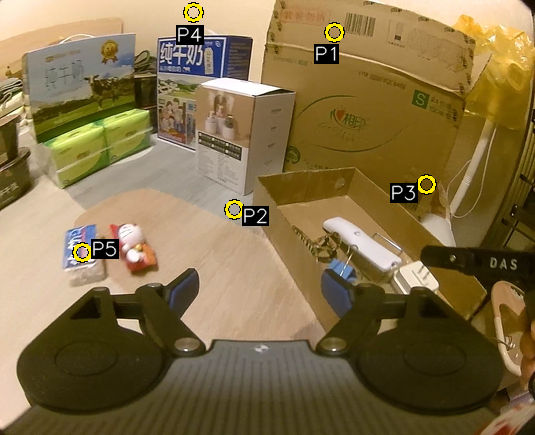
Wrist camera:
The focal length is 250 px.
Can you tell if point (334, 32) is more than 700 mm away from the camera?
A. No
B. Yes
A
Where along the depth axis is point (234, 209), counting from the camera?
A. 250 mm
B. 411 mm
B
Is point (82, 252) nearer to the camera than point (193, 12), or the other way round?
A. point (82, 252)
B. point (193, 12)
A
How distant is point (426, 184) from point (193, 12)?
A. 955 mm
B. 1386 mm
B
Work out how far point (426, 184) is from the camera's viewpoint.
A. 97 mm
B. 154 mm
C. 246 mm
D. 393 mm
D
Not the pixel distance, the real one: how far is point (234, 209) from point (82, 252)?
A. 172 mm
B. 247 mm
B
